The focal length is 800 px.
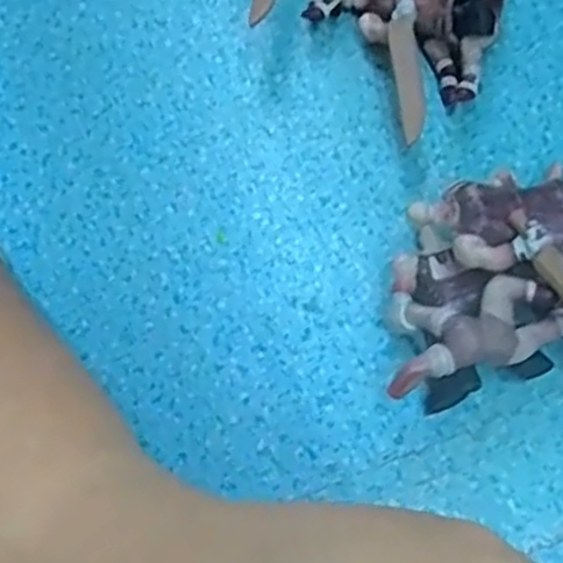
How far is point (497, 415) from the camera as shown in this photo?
0.236 metres

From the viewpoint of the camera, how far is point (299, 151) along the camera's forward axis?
27.5cm

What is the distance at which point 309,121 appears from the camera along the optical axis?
0.280m

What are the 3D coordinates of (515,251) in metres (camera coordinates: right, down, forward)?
(0.066, -0.008, 0.224)

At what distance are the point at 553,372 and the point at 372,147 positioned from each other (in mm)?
97

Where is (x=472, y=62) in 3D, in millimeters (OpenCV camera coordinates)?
(64, -74, 267)

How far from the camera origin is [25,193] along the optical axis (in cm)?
27.6

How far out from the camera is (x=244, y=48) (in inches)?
11.52

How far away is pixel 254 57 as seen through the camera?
291 mm

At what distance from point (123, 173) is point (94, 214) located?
0.057 ft

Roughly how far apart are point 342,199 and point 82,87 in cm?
10.2

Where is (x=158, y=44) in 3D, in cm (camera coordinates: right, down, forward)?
(-4.4, -8.5, 29.5)

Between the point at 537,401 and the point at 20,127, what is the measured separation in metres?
0.195

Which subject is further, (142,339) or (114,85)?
(114,85)

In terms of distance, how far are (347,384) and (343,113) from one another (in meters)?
0.097

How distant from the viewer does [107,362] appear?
25.0 cm

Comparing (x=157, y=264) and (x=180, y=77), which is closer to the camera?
(x=157, y=264)

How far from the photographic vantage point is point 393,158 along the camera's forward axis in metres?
0.272

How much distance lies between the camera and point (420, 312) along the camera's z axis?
8.89 inches

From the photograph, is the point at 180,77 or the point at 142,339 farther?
the point at 180,77

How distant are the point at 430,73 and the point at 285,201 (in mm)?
70
